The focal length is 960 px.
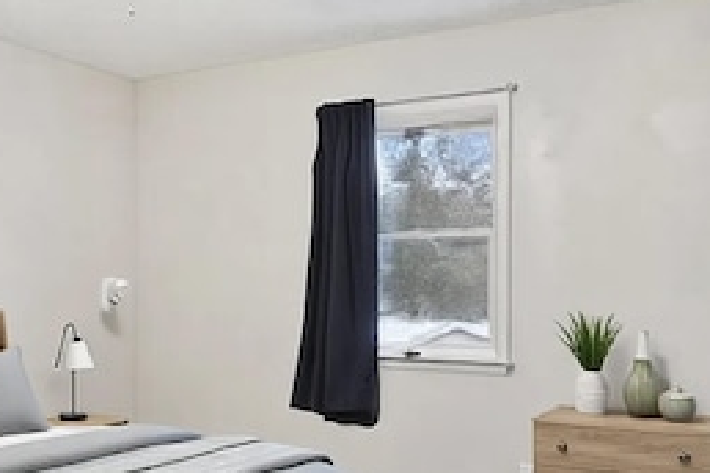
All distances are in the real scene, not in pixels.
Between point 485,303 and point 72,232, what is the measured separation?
2226 mm

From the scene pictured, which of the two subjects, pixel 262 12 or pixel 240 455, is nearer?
pixel 240 455

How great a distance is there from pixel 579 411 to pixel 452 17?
188cm

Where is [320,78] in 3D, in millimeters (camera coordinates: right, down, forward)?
(-193, -809, 5135)

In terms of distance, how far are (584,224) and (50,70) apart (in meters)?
2.81

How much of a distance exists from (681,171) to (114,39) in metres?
2.71

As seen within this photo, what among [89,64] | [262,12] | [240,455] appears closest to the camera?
[240,455]

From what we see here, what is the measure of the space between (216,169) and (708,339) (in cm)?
271

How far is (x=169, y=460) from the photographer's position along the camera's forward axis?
3.32 m

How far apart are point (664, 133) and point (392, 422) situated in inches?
72.8

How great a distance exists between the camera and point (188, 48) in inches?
198

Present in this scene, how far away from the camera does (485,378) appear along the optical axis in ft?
15.2

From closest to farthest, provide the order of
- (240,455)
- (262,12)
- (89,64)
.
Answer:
(240,455) < (262,12) < (89,64)

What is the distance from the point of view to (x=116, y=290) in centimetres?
531

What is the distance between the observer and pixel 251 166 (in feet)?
17.4

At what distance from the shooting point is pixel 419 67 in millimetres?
4889

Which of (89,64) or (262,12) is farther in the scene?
(89,64)

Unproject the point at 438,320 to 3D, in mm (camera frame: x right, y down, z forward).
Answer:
(411, 430, 4843)

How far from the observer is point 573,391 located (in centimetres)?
440

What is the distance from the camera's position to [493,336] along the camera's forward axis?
464cm

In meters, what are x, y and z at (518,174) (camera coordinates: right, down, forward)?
(0.75, -0.27, 4.61)

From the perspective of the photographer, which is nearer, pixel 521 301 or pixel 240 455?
pixel 240 455

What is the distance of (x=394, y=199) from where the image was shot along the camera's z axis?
5.00 metres
